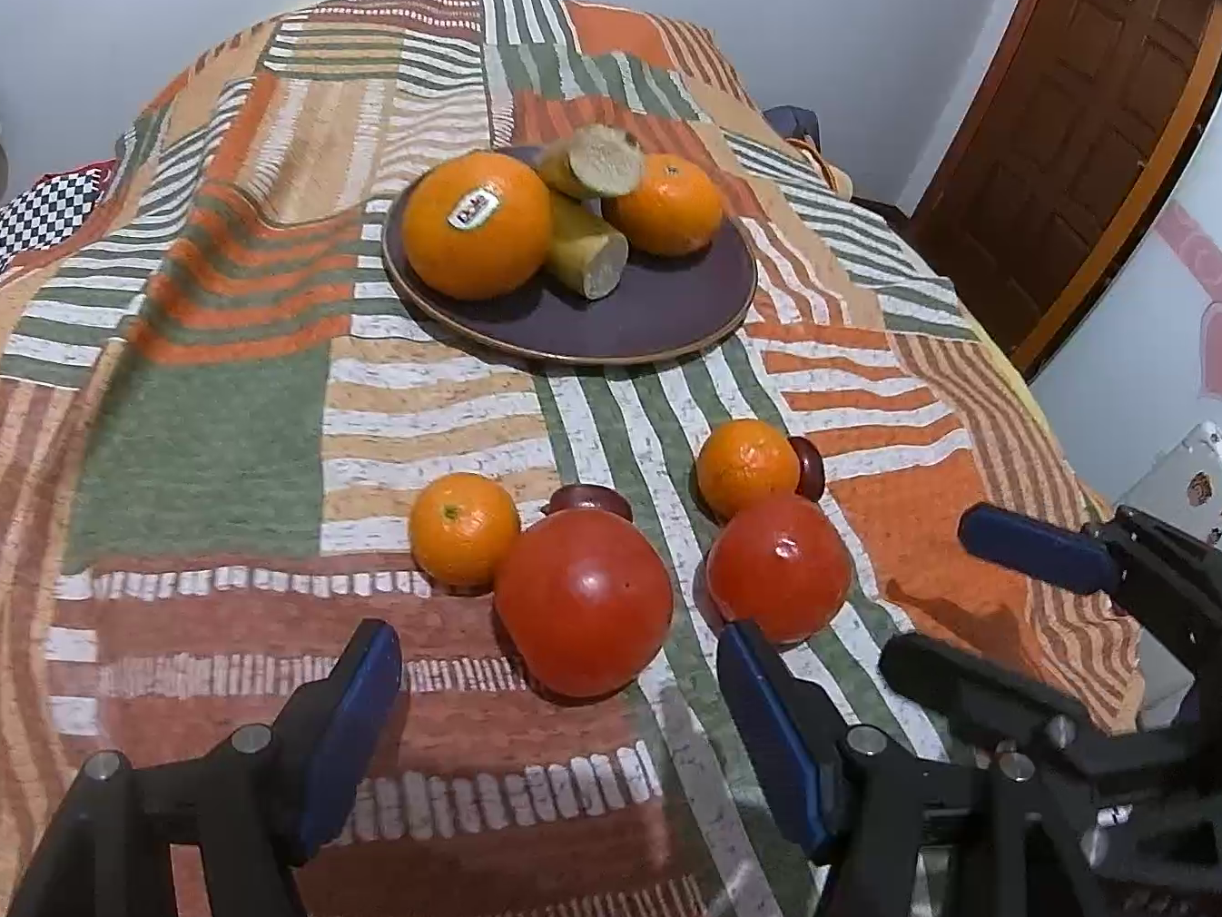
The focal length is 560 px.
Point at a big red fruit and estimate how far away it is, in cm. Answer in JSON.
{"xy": [584, 602], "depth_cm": 13.2}
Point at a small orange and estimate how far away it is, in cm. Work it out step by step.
Pixel: (463, 529)
Edges: (432, 581), (487, 477)
Apparent size = √((487 - 432)² + (581 - 477)²) = 118 px
Actual size ≈ 3.5 cm
Distance from the camera = focal length × actual size / apparent size = 560 × 3.5 / 118 = 16.6 cm
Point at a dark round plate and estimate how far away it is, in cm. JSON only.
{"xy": [652, 320], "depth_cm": 24.8}
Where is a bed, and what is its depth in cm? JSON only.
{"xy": [216, 407], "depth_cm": 19.2}
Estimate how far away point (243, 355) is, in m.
0.21
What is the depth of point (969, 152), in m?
1.37
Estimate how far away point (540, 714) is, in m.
0.14
